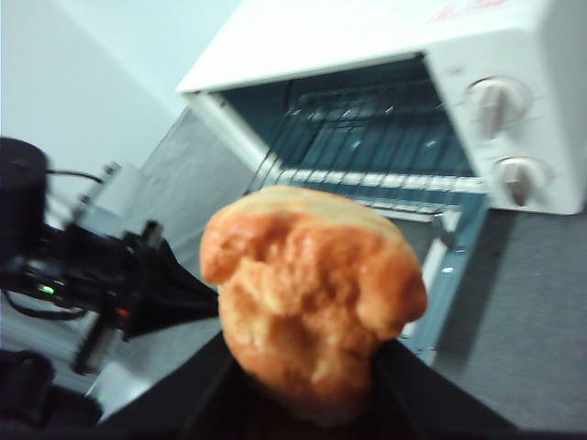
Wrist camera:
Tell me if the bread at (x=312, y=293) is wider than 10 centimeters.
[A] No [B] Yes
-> [A] No
